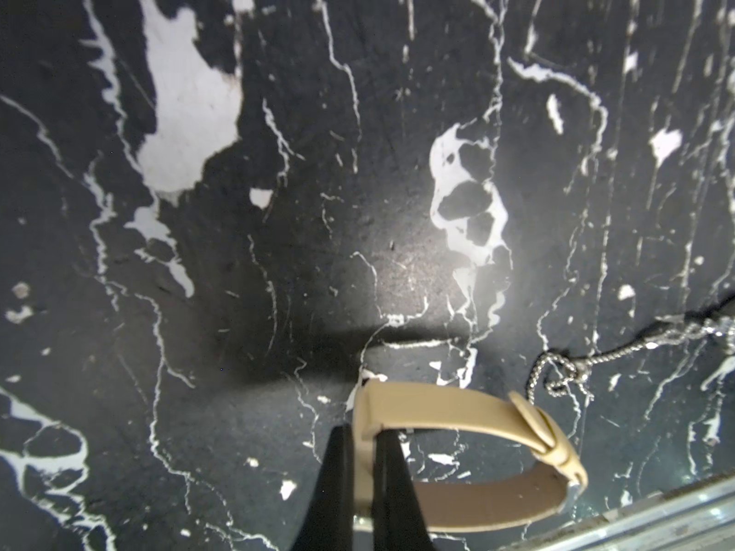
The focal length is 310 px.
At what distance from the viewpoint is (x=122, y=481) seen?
11.3cm

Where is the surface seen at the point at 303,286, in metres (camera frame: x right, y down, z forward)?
(-0.020, 0.003, 0.097)

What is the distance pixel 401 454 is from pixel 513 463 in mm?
100

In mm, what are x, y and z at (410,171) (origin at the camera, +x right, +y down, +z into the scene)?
(12, -28, 89)

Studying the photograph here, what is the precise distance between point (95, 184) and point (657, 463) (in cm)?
26.3

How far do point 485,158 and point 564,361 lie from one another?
0.086 m

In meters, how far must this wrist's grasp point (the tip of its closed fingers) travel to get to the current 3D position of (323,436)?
0.031

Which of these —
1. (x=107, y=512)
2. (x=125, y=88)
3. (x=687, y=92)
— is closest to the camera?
(x=125, y=88)

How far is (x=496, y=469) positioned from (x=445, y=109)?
0.146 metres

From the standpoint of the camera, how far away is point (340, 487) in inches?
2.69

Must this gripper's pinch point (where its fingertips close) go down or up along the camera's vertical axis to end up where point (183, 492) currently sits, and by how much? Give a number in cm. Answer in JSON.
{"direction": "down", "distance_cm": 2.9}

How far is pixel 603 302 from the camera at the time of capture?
0.390 ft

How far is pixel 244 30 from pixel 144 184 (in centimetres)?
4.4

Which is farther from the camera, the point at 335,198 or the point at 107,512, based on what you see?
the point at 107,512

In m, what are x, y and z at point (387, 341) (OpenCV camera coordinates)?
(0.007, 0.022, 0.109)

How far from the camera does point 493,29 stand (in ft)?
0.262

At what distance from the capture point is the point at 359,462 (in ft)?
0.257

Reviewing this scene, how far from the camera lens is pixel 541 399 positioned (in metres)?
0.133

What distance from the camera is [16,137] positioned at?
7.2 cm

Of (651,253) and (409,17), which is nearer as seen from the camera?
(409,17)

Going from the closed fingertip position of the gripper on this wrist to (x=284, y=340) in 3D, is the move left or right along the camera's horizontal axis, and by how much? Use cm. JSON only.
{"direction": "left", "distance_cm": 2.7}

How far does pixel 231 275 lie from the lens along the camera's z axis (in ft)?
0.301

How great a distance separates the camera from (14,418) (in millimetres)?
97

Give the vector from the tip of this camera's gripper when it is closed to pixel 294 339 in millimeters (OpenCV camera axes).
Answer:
(-24, -29, 6)

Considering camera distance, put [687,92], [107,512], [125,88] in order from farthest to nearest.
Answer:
1. [107,512]
2. [687,92]
3. [125,88]

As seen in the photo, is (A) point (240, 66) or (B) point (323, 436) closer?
(A) point (240, 66)

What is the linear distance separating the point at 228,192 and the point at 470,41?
7.4cm
